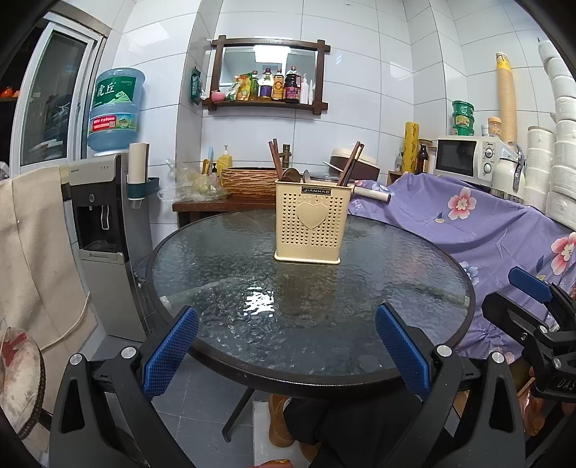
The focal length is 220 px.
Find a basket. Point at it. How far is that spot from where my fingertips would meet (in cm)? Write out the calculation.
Where the fingertips would meet: at (287, 299), depth ≈ 13.1 cm
Basket: at (310, 212), depth ≈ 40.1 cm
Forward = object depth − fingertip depth = 40.1 − 13.1 = 27.0 cm
Right of the fingertips ≈ 4.3 cm
Down from the fingertips ≈ -9.0 cm
Total distance = √(forward² + right² + down²) = √(27.0² + 4.3² + (-9.0)²) = 28.8 cm
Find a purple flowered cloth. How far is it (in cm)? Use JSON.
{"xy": [464, 215], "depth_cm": 71.1}
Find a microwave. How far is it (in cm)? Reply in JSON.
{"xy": [464, 158], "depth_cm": 78.6}
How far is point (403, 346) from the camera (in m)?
0.08
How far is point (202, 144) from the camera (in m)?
1.24
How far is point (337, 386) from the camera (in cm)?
17.7
